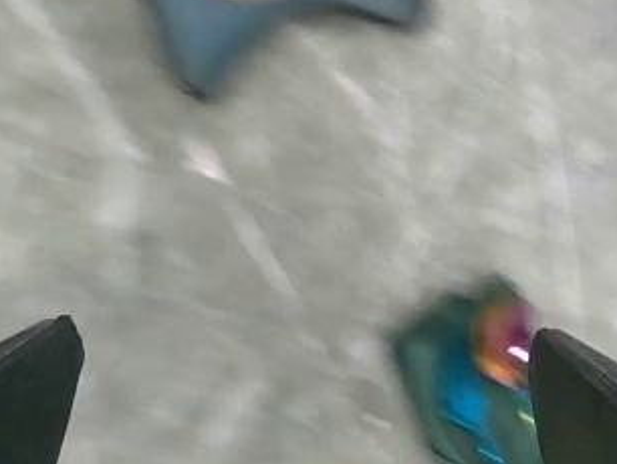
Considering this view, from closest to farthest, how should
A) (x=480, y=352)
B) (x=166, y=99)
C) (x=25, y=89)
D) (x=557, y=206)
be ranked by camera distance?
1. (x=25, y=89)
2. (x=166, y=99)
3. (x=480, y=352)
4. (x=557, y=206)

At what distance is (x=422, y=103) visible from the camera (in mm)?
444

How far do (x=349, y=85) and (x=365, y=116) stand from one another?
0.72 inches

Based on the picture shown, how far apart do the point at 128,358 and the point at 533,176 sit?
0.256 metres

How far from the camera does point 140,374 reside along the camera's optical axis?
37.3 cm

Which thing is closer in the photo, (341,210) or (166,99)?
(166,99)

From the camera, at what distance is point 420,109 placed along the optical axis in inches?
17.43

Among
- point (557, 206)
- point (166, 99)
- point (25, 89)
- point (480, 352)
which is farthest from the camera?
point (557, 206)

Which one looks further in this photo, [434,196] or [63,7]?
[434,196]

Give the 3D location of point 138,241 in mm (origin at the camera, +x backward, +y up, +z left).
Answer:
(-379, -4, 81)

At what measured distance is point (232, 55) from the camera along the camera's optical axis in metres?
0.367

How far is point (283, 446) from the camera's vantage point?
1.297 ft

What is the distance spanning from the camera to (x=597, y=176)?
486 mm

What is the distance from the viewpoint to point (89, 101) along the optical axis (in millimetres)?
377

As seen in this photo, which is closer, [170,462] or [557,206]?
[170,462]

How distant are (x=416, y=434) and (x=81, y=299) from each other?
189 mm

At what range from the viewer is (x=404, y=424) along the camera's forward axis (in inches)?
16.56

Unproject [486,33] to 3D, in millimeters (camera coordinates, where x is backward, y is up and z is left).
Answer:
(-465, 117, -106)

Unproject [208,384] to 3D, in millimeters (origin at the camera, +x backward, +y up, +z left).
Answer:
(-385, -74, 48)

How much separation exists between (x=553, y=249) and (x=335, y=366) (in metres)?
0.156

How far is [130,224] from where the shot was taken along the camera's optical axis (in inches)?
14.88

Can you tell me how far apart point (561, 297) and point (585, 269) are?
2.6 centimetres

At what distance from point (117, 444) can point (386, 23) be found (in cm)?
24.5
